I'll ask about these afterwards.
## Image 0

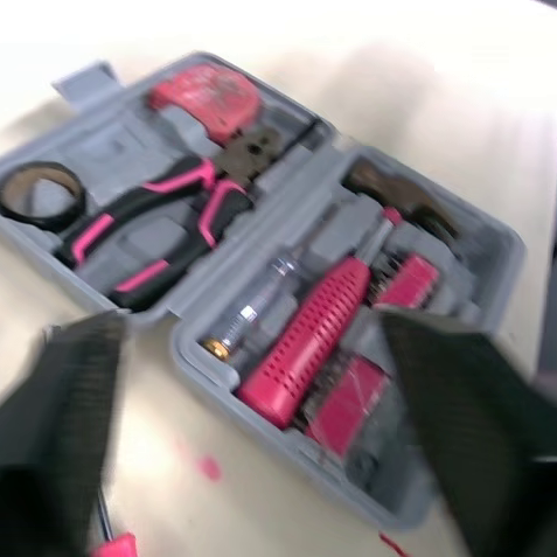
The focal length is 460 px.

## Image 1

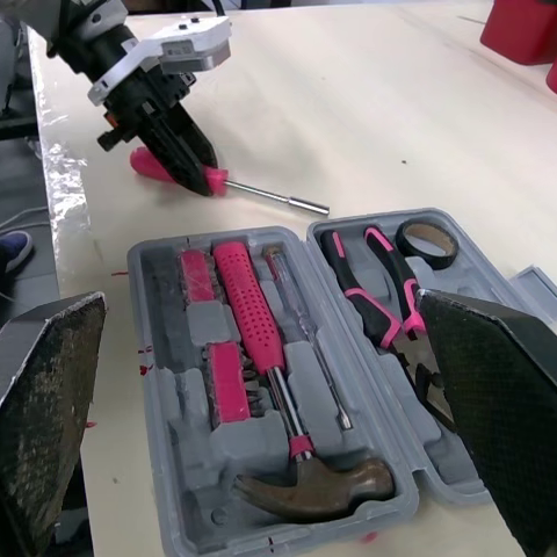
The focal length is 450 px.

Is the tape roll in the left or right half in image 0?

left

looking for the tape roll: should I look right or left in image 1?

right

